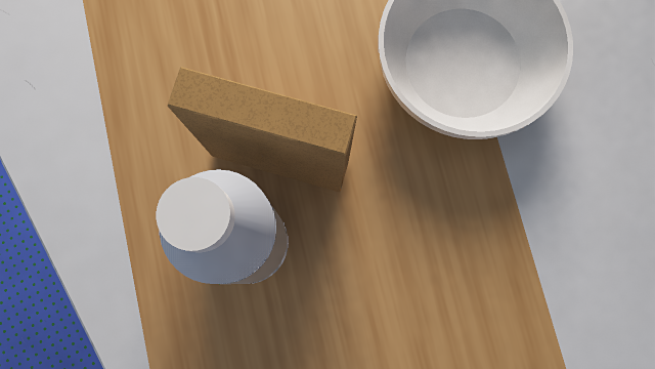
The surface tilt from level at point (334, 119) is 0 deg.
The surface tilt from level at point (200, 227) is 0 deg.
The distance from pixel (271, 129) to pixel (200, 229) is 7.5cm.
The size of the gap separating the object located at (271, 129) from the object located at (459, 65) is 4.6cm.
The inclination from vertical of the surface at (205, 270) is 25 deg.
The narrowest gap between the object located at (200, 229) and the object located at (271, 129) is 2.3cm.
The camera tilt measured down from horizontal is 80 deg.
